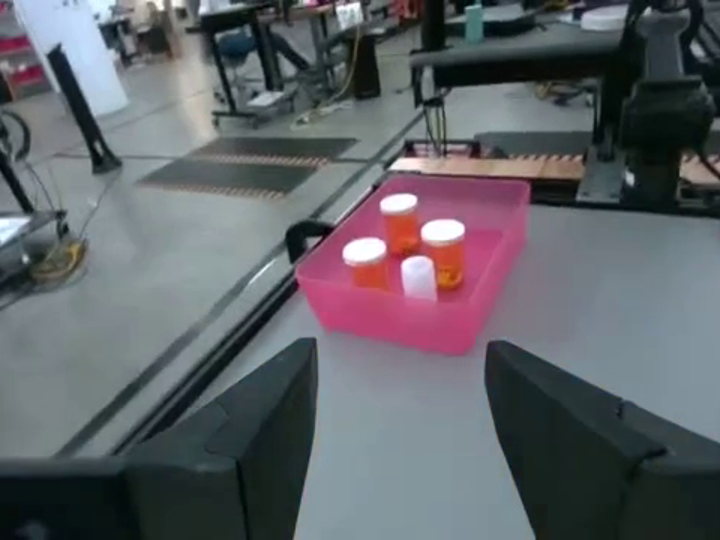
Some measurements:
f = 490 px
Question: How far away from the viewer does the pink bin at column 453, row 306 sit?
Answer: 0.41 meters.

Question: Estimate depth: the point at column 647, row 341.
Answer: 0.42 meters.

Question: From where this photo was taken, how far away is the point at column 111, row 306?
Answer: 2.19 meters.

